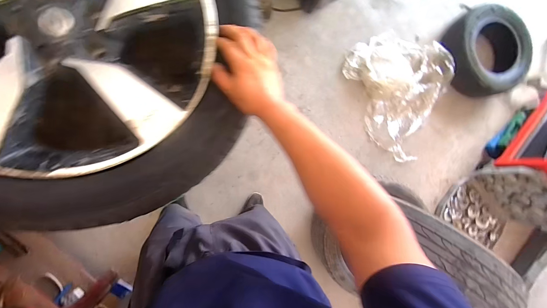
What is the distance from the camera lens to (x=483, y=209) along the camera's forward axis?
5.282 ft

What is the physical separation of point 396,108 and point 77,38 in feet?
5.150

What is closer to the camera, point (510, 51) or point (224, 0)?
point (224, 0)

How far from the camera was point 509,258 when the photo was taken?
174.9 cm

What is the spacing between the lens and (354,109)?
1.470 metres

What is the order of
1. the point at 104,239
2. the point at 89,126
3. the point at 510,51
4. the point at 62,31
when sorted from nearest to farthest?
the point at 62,31, the point at 89,126, the point at 104,239, the point at 510,51

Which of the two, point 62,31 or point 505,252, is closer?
point 62,31

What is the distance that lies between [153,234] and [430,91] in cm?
165.0

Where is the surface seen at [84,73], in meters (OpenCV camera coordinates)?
(-0.302, -0.128, 0.384)

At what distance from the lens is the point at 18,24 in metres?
0.385

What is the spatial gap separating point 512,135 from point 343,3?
138.9 centimetres

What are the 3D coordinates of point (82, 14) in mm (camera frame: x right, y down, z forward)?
(-318, -231, 399)

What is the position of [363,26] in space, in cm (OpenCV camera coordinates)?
(58.5, -82.5, 156.0)

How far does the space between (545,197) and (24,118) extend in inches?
85.03

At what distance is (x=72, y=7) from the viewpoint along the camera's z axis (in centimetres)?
39.4

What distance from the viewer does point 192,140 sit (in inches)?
15.95

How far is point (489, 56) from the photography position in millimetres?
1543

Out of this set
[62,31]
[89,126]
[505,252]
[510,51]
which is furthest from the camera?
[505,252]

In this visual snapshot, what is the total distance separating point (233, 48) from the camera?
389mm

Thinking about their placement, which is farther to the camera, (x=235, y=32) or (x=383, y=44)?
(x=383, y=44)

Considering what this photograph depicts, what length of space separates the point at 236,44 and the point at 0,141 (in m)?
0.383

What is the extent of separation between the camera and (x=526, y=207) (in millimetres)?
1501

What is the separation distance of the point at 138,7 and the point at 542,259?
8.105 ft
